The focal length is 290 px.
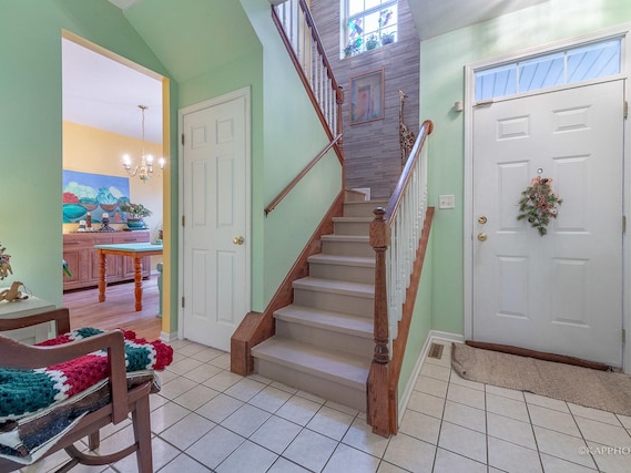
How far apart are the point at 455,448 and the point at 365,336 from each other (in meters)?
0.71

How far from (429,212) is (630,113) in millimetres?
1443

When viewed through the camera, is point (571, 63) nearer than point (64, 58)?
Yes

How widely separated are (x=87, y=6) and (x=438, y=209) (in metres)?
3.16

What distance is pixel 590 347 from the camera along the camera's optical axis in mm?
2158

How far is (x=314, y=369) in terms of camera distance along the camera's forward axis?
1827 mm

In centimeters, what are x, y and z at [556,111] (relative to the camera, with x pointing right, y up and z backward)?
(183, 95, -222)

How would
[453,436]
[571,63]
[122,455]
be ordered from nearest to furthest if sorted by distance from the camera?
[122,455]
[453,436]
[571,63]

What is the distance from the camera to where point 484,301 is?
8.14 ft

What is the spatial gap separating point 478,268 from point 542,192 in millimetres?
751

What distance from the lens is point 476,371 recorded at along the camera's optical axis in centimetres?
211

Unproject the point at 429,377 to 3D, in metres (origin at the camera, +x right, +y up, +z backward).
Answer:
(0.81, -1.00, -2.06)

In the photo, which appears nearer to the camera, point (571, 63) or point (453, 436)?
point (453, 436)

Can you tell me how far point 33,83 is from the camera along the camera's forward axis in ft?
5.98

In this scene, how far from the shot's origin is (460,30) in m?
2.53

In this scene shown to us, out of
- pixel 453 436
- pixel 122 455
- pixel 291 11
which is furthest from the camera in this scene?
pixel 291 11

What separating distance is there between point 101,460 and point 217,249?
61.3 inches

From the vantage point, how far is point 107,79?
3539 millimetres

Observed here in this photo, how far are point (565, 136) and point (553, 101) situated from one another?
0.29 m

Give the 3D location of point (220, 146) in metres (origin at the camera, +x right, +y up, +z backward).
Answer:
(-0.81, 0.76, -2.47)

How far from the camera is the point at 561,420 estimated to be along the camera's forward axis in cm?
160

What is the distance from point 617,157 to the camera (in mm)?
2072

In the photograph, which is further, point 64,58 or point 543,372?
point 64,58
